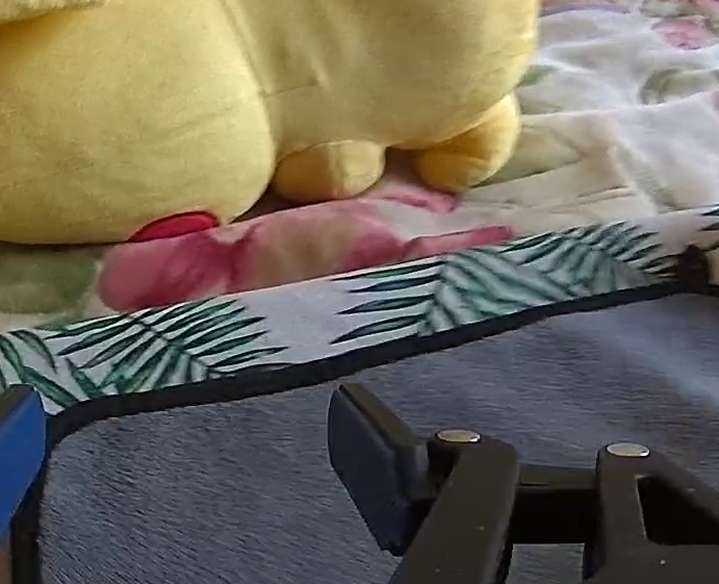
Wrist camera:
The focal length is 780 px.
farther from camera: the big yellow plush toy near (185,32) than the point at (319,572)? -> yes
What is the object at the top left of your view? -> It is a yellow plush toy.
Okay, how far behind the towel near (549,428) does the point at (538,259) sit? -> about 9.8 centimetres
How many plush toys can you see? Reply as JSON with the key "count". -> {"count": 1}
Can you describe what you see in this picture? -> A yellow plush toy sits on a floral fabric, behind a grey-blue fuzzy surface with a dark edge and a leaf-patterned border, with my black and blue gripper in the foreground.
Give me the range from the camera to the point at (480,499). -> about 9.0 centimetres
